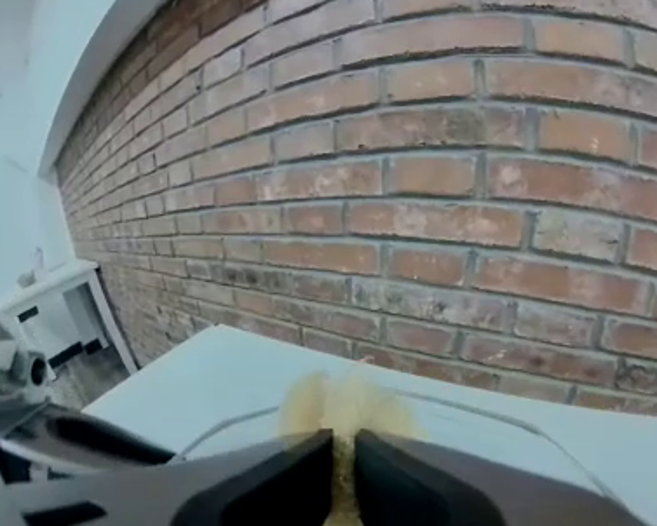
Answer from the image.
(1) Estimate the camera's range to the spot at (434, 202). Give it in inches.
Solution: 12.8 inches.
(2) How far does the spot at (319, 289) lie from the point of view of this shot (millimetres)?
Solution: 462 millimetres.
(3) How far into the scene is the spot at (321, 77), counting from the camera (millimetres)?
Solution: 354 millimetres.
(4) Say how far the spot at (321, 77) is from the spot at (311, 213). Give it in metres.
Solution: 0.206 metres.
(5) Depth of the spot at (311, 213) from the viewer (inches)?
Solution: 16.8 inches.
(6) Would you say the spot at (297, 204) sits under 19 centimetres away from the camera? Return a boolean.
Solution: False
